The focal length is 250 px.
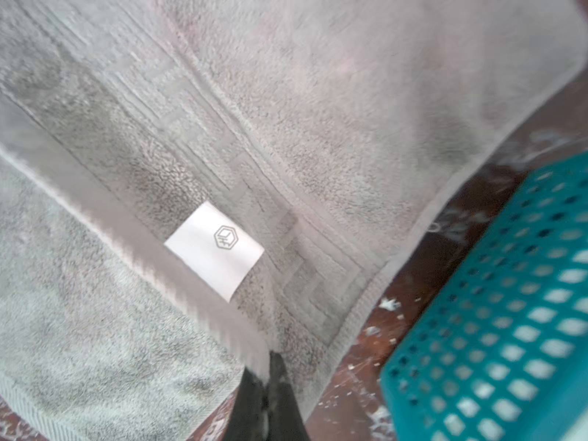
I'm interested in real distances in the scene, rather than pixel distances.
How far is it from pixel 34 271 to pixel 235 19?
0.173m

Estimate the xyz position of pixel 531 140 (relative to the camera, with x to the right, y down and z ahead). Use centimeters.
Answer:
(16.9, -5.4, 20.4)

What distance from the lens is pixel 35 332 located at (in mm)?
128

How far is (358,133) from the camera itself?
166 mm

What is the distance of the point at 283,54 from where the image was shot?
0.144 m

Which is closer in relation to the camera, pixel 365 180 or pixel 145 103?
pixel 145 103

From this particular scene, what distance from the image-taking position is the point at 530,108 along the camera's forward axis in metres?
0.197

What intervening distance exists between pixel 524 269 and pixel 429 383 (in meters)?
0.080

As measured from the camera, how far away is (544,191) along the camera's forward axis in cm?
18.2

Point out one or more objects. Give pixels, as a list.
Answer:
- small white sewn label (214, 250)

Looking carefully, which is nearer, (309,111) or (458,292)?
(309,111)

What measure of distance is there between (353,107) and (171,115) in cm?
11.0

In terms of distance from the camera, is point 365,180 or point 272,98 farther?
point 365,180

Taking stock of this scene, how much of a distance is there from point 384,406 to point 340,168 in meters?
0.185

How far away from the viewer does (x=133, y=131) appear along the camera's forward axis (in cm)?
11.9

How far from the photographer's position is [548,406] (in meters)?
0.107

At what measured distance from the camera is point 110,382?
0.138 meters

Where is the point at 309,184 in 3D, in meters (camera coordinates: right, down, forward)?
(0.009, -0.021, 0.159)
